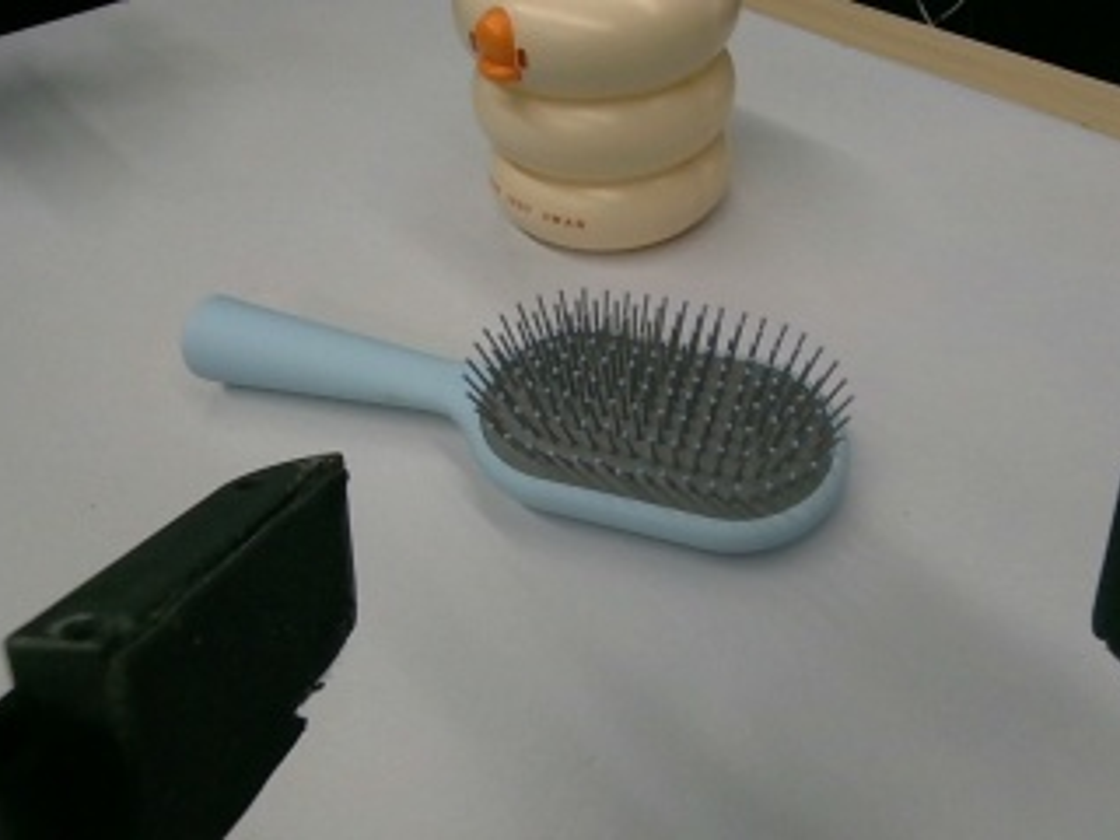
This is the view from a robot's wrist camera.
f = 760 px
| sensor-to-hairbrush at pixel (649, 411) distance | 22.4 centimetres |
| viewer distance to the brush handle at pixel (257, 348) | 26.0 centimetres |
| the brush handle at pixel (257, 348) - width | 2.4 centimetres |
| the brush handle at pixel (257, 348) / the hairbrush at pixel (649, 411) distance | 14.1 centimetres |
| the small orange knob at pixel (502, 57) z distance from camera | 25.0 centimetres |
